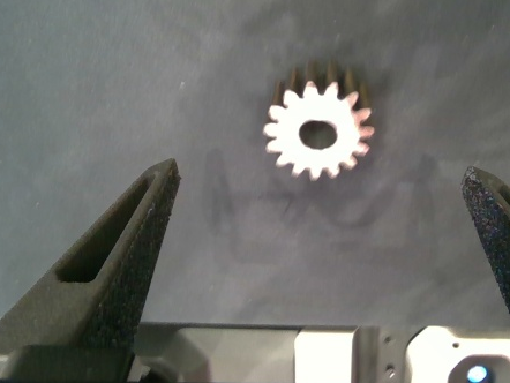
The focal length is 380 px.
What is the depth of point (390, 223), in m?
0.202
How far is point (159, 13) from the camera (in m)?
0.141
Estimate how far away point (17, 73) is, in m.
0.159
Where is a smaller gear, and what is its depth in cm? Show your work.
Position in the image: (319, 134)
Endpoints: (309, 65), (324, 171)
Size in pixels = √((324 − 309)² + (171 − 65)²) = 107 px
Physical size ≈ 4.3 cm
Depth = focal length × physical size ÷ size in pixels = 380 × 4.3 ÷ 107 = 15.3 cm
